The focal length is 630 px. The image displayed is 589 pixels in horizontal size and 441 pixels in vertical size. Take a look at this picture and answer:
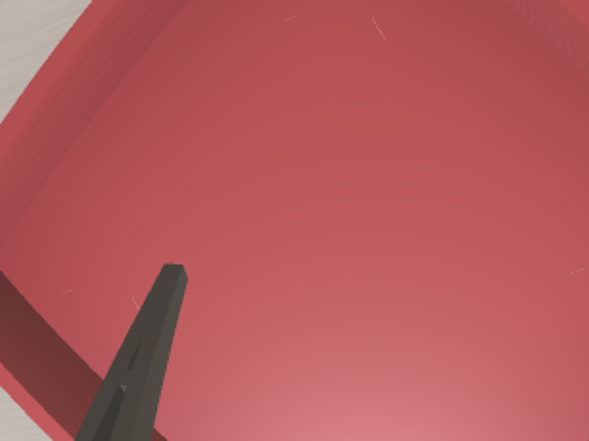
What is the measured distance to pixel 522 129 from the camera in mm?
148

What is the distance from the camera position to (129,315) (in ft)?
0.560

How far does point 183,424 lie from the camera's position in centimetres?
17.1

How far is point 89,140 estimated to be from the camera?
0.168 m

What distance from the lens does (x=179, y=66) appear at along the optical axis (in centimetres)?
16.2

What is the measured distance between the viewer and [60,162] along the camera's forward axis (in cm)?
17.1

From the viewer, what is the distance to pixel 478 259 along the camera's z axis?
153 millimetres
